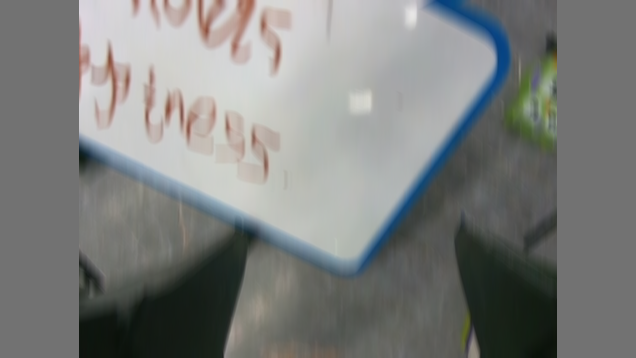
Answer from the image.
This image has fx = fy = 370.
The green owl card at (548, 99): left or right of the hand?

right

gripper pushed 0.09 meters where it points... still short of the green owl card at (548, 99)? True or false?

true

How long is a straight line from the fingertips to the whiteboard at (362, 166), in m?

0.084 meters

